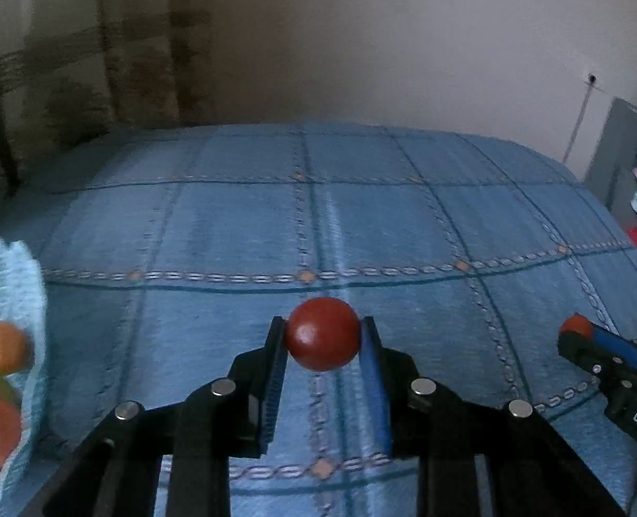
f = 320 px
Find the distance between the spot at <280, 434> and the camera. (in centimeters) 15.1 cm
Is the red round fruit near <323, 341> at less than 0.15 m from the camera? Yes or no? Yes
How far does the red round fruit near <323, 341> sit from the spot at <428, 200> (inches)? 9.5 in
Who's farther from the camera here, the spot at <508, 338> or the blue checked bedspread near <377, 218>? The blue checked bedspread near <377, 218>
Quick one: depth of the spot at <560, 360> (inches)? 7.1 in
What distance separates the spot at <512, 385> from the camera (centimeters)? 17.2 cm
